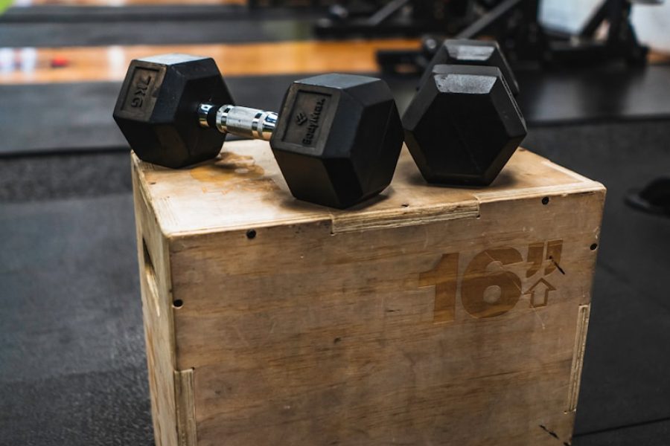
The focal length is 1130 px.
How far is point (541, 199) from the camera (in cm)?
97.3
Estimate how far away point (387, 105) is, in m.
0.946
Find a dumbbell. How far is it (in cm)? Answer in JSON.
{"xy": [301, 137], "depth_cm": 92.2}
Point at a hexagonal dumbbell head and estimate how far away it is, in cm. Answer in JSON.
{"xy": [337, 138], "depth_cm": 90.7}
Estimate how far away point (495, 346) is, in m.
1.006
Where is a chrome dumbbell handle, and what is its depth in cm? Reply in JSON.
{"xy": [238, 120], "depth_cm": 100.5}
